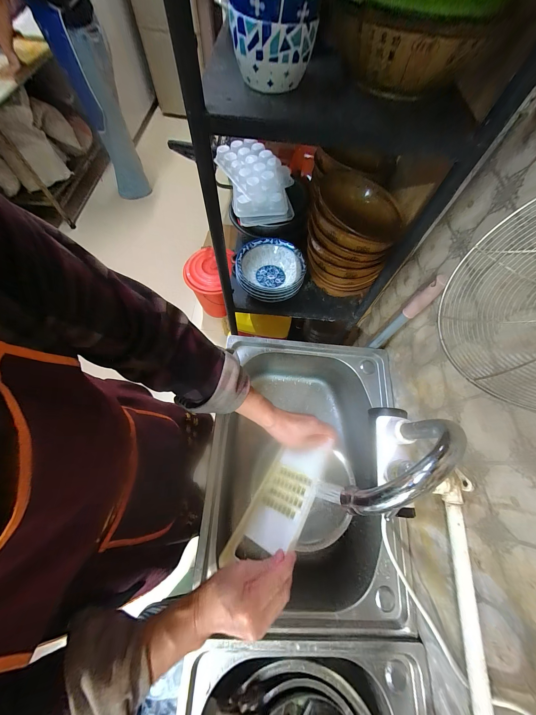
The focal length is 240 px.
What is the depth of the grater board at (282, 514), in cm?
41.5
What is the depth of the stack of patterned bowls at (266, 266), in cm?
64.3
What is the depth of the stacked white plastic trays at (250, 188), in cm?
62.5
